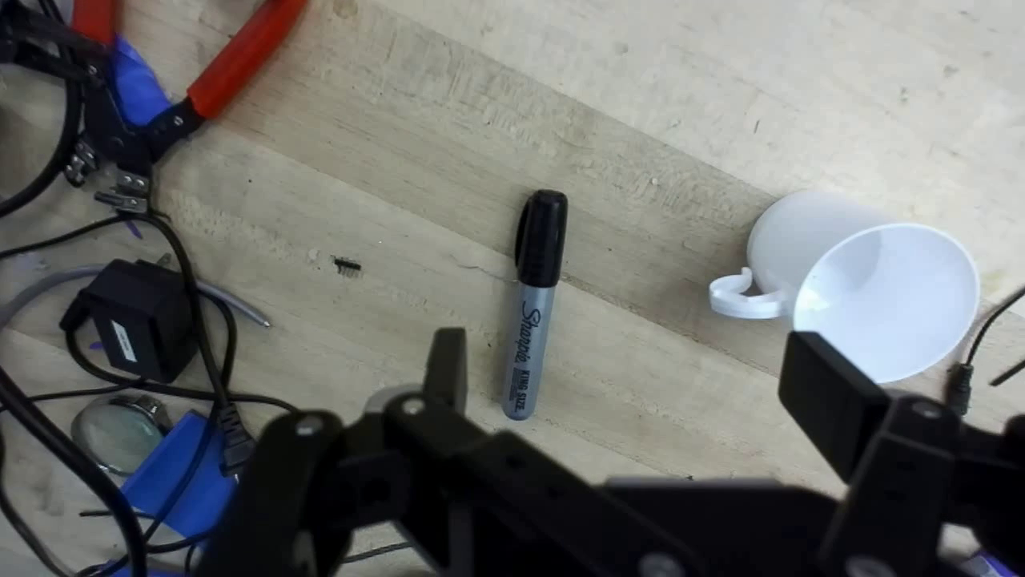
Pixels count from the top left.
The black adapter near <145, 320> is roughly 7.2 centimetres across.
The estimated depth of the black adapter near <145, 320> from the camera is 30.9 centimetres.
